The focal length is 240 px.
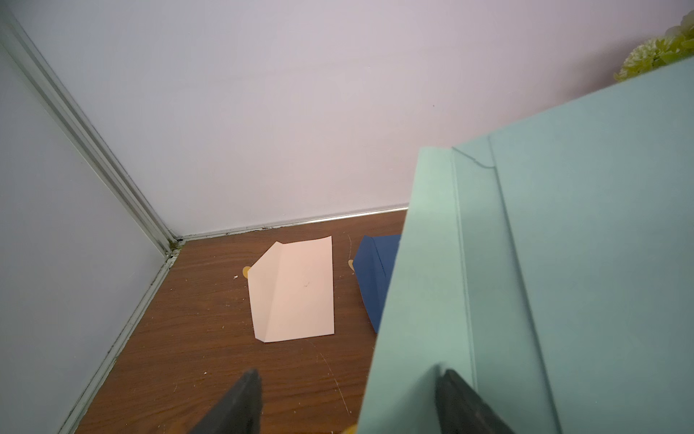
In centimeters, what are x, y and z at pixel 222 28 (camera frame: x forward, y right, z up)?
(39.5, -20.3, 31.6)

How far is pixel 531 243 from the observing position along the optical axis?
11.2cm

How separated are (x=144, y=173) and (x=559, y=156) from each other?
0.703 meters

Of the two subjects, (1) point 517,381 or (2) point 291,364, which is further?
(2) point 291,364

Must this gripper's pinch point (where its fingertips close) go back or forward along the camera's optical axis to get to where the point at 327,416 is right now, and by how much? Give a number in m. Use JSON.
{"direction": "forward", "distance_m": 0.207}

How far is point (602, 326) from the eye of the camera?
0.283ft

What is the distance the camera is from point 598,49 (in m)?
0.426

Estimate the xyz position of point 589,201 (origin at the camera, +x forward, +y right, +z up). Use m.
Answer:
(0.106, 0.106, 0.015)

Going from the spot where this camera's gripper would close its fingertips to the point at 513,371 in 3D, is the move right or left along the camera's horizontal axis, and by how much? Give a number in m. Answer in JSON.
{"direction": "right", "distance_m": 0.064}

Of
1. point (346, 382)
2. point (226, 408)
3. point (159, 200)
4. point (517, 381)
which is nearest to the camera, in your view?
point (226, 408)

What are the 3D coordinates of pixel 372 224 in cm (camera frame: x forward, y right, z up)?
(57.1, 5.8, 2.5)

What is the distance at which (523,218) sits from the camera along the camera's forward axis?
0.119m

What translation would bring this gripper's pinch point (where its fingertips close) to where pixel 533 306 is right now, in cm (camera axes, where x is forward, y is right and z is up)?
(0.5, 7.7, 2.3)

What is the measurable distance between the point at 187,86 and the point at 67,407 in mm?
521

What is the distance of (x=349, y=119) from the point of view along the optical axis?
1.602 feet

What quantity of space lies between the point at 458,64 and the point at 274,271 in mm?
496

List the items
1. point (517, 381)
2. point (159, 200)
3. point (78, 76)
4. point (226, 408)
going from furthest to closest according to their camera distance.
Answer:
point (159, 200) → point (78, 76) → point (517, 381) → point (226, 408)

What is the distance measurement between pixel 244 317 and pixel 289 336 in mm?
97

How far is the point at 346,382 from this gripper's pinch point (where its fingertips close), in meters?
0.268

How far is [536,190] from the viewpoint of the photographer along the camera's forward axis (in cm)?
12.3

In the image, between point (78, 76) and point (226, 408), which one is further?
point (78, 76)

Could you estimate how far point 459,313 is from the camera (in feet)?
0.365

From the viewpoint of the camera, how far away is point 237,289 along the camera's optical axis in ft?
1.548

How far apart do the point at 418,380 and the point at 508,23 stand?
1.794ft

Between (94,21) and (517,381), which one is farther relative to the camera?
(94,21)

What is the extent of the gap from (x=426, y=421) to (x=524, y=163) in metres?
0.130

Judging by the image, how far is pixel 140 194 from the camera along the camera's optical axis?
1.836 ft
